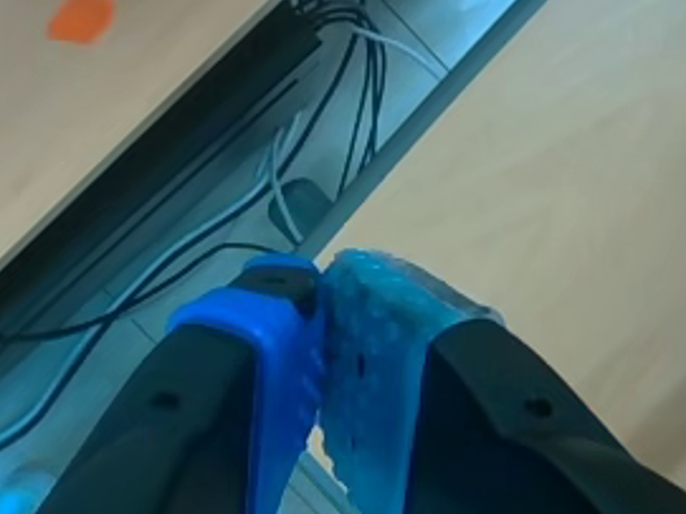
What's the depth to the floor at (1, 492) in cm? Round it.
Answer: 112 cm
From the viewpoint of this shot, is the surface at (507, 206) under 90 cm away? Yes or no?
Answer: yes
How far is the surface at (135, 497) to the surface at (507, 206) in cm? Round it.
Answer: 33 cm
